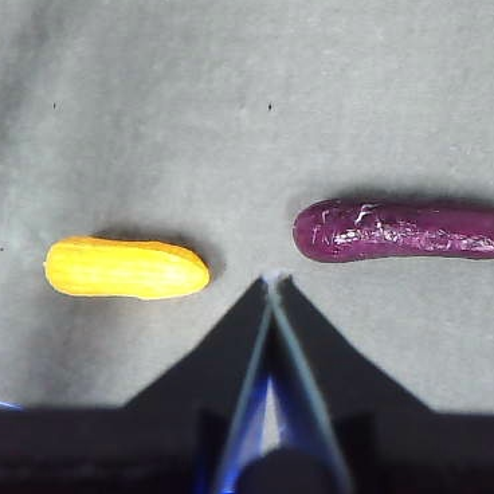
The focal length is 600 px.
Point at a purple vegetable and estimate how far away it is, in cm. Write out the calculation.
Location: (334, 230)
Opposite edges: (438, 203), (438, 255)
Span in pixels = 255 - 203 = 52 px
True span ≈ 3.2 cm
Depth = focal length * true span / span in pixels = 600 * 3.2 / 52 = 36.9 cm
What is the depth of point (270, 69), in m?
0.468
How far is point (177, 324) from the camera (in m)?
0.452
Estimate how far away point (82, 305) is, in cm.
48.9
